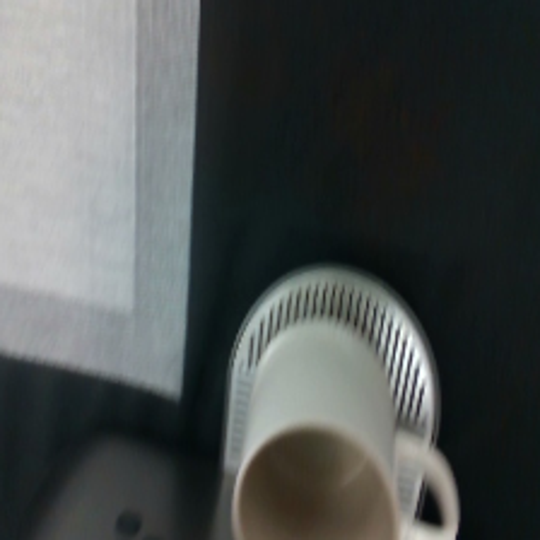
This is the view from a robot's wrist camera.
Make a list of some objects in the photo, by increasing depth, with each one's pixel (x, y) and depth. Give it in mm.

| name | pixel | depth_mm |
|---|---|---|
| white cloth | [97, 97] | 407 |
| white mug | [324, 442] | 423 |

